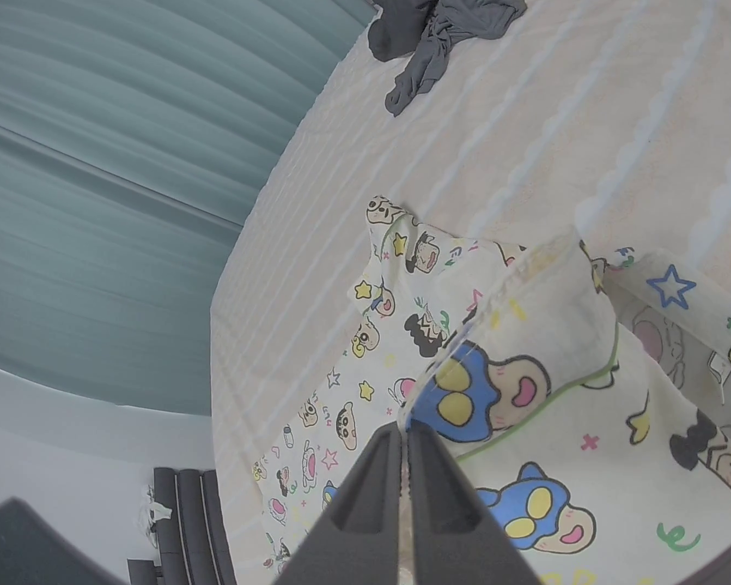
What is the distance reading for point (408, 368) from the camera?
252 millimetres

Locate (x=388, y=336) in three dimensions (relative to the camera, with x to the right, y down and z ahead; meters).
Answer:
(0.023, 0.043, 0.278)

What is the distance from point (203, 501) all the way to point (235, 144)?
2179 mm

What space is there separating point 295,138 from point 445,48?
0.719 m

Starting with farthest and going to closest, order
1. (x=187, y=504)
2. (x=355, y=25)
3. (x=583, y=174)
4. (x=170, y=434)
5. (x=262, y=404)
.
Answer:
(x=170, y=434) → (x=187, y=504) → (x=355, y=25) → (x=262, y=404) → (x=583, y=174)

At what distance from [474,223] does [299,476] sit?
389 millimetres

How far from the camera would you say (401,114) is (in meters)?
0.406

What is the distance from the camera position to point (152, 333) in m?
1.559

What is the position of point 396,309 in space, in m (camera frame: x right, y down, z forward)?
(0.030, 0.017, 0.278)

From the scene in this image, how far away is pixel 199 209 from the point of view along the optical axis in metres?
1.278

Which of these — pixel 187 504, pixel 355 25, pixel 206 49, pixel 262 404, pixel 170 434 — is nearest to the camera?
pixel 262 404

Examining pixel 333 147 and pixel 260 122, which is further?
pixel 260 122

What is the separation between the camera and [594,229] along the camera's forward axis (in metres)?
0.156

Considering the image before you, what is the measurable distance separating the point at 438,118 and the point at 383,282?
0.784ft

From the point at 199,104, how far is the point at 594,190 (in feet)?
4.762

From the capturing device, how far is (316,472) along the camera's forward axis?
0.328 meters

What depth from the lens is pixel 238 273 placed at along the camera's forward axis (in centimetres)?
96.1

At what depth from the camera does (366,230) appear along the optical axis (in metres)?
0.387

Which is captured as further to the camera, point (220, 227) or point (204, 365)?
point (204, 365)

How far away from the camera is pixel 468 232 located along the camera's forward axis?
0.813 ft

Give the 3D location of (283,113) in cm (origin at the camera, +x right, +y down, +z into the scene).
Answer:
(-40.6, -83.4, 117.1)

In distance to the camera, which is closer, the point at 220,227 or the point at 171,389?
the point at 220,227

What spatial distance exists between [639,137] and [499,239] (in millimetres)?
143
